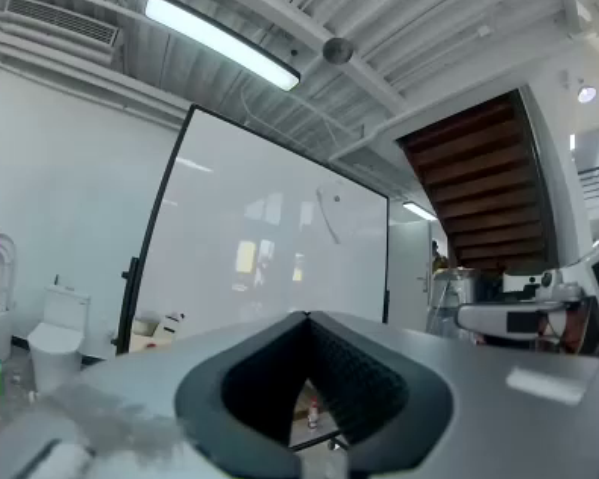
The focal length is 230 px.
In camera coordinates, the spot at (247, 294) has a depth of 32.4 in.
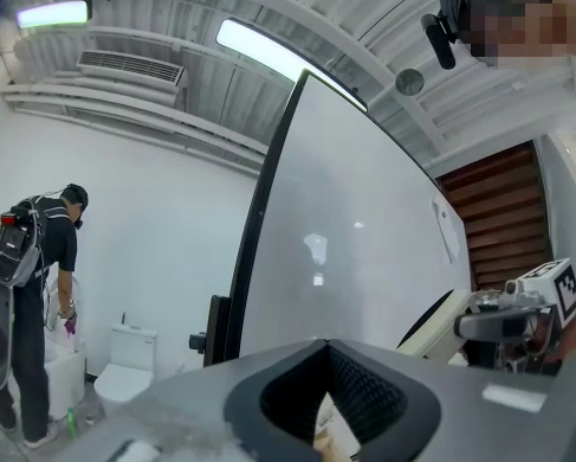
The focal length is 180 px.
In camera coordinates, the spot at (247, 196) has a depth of 85.1 in.
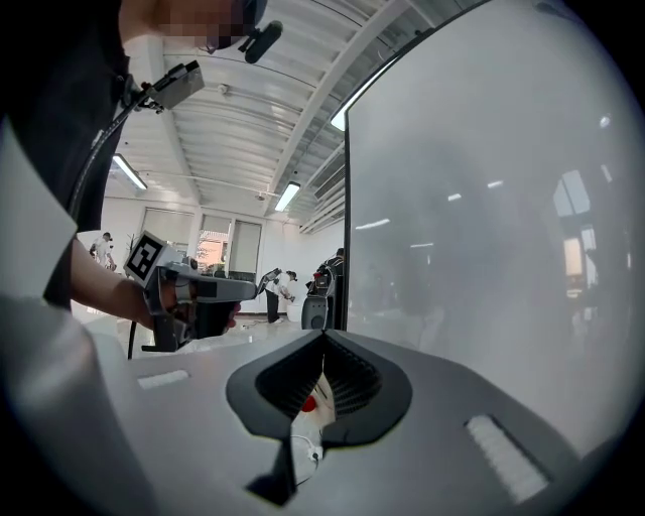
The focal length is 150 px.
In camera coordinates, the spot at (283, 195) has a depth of 103.4 in.
